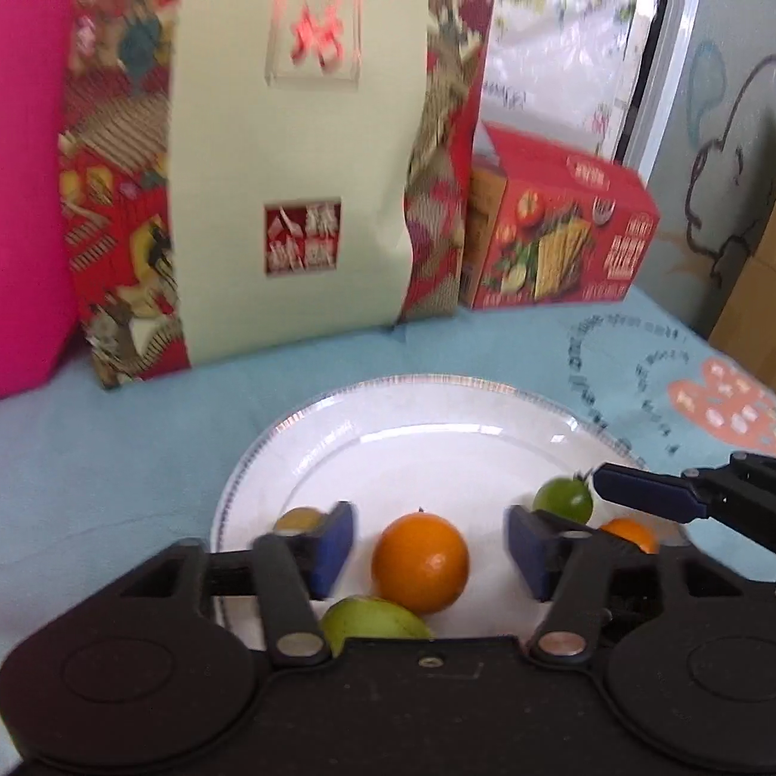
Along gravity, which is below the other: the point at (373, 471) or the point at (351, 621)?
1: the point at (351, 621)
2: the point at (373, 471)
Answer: 2
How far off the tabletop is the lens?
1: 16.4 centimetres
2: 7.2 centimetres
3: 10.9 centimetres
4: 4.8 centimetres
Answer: 1
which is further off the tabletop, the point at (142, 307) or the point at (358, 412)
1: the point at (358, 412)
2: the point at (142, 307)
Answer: 2
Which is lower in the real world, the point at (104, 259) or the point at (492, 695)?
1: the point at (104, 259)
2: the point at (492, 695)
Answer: 1
